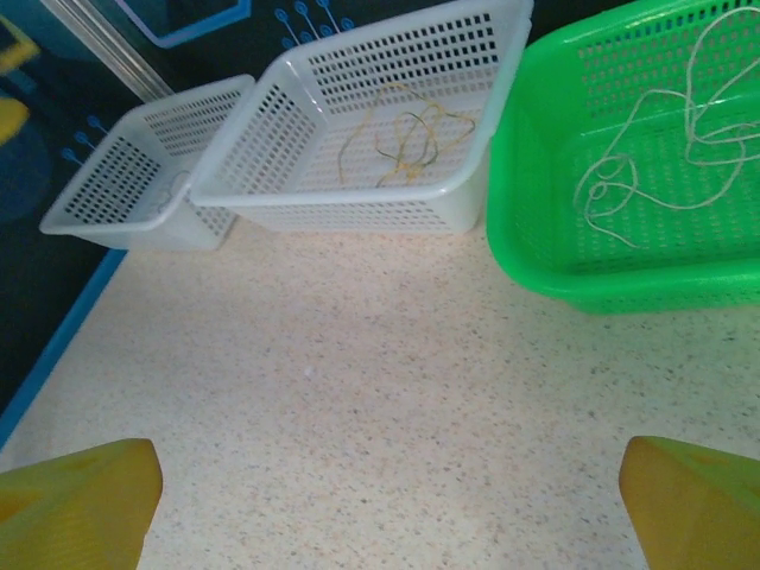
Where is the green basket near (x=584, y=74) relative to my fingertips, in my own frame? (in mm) Right by 175 millimetres; up by 63 millimetres; forward by 380 millimetres
